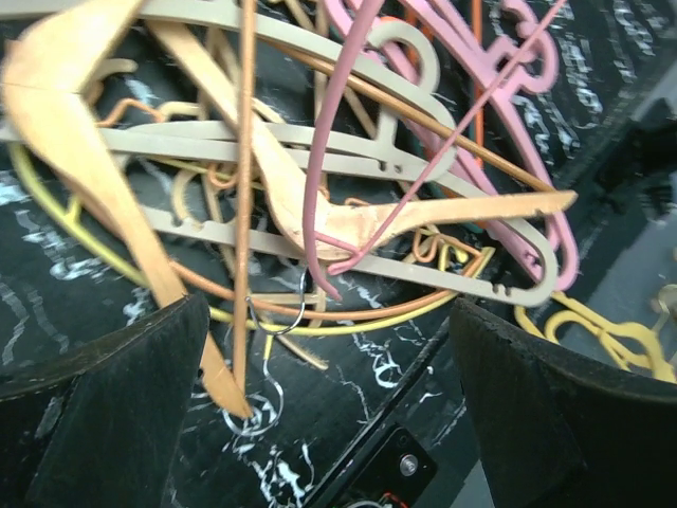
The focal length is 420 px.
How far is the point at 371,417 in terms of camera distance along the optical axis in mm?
394

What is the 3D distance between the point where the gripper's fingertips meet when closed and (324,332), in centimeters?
20.1

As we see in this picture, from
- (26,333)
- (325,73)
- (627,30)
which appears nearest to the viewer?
(26,333)

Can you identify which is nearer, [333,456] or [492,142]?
[333,456]

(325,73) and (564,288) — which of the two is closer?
(325,73)

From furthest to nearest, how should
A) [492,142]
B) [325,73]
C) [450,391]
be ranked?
[492,142], [450,391], [325,73]

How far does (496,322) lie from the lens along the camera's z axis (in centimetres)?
11.9

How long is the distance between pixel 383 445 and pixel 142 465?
1.101 ft

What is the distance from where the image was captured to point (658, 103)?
60.2 centimetres

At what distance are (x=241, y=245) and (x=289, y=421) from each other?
0.548ft

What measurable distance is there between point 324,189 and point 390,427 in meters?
0.238

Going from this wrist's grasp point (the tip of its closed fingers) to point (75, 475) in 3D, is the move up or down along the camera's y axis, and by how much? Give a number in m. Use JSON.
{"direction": "down", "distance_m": 0.023}

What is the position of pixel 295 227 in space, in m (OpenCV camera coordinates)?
(-0.026, -0.022, 0.304)

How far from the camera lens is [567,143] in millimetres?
521

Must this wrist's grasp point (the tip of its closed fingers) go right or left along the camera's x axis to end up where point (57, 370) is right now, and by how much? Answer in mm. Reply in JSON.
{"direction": "left", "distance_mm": 54}

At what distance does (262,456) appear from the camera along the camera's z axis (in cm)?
35.2

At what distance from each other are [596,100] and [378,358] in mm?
461

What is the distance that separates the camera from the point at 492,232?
44.7 cm

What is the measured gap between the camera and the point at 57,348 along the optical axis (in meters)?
0.298

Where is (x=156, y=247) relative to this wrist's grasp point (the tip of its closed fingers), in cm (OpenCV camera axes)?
(-11.7, -2.5, 13.2)

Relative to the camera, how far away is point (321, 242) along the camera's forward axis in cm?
30.4

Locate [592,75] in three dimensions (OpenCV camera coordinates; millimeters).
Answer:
(352, -243, 550)

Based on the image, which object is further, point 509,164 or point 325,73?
point 509,164

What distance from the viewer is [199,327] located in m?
0.148

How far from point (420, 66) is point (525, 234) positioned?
0.190m

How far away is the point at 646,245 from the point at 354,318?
1.585 feet

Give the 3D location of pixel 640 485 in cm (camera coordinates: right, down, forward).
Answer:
(4.6, 3.4, 6.1)
